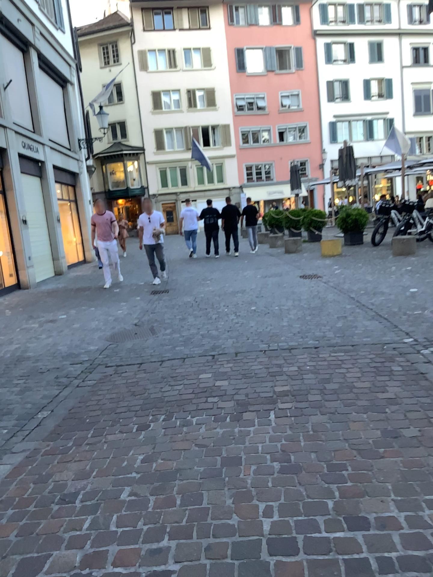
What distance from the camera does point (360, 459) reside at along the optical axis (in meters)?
2.30

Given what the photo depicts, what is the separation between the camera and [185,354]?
4.46 meters

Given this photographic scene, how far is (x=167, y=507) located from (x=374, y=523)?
33.7 inches

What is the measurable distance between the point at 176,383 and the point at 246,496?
1.68 meters

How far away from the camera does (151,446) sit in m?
2.69

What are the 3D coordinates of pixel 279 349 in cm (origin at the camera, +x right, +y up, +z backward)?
(57, -59, -426)

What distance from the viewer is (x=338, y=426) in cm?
268

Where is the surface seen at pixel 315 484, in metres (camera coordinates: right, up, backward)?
(0.44, -0.89, -2.13)

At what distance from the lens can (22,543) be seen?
6.56ft

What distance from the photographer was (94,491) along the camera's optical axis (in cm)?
231

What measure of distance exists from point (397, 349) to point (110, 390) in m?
2.33

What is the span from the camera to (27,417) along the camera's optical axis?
3.41 metres

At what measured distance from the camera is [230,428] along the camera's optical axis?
2.80m

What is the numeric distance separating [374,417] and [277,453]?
671 millimetres

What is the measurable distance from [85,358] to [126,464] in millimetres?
2337

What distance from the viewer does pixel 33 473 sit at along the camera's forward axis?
2.58 metres

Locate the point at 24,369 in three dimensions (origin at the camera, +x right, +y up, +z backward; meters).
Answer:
(-1.79, -0.82, -4.53)
